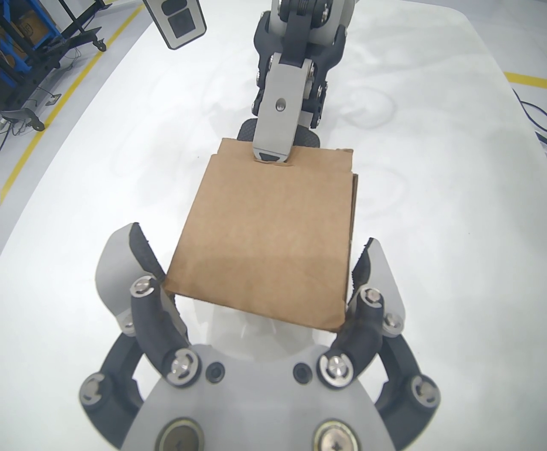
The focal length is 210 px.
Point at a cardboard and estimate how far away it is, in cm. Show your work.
Pixel: (265, 243)
Endpoints: (185, 226), (350, 241)
Size in pixels = √((350 − 185)² + (241 − 226)²) = 166 px
True size ≈ 8.1 cm
Distance = focal length × true size / size in pixels = 210 × 8.1 / 166 = 10.2 cm
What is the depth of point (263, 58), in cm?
11.0
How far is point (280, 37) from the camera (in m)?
0.10
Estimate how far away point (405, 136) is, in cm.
21.3
